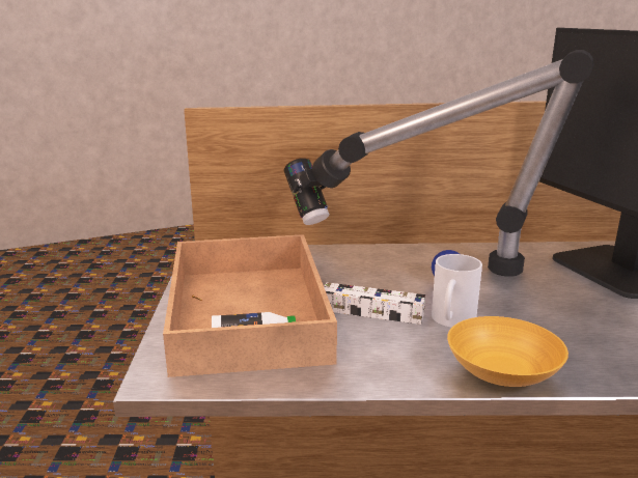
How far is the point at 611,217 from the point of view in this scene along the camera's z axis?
161.7cm

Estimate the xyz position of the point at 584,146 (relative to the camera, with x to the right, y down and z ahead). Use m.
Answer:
(0.554, -0.193, 1.321)

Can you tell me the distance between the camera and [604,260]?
1.310 meters

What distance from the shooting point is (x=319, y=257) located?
1.351m

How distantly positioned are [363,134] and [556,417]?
3.702 feet

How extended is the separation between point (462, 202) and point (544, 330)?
672 mm

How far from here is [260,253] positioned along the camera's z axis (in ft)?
4.147

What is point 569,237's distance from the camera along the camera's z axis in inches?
64.34

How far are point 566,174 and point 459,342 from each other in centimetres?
60.6

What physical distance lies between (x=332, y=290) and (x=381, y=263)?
0.240 m

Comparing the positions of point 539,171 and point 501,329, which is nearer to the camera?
point 501,329

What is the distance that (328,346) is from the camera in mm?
936

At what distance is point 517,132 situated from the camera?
1530mm

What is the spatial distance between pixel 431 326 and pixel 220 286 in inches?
16.40

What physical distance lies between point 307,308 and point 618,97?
728mm

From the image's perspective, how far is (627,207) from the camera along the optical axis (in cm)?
123.9

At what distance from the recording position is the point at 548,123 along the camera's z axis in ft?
3.757

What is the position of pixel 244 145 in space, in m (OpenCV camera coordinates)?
(-0.187, -0.232, 1.519)

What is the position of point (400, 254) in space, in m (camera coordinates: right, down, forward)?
(0.181, 0.035, 1.368)
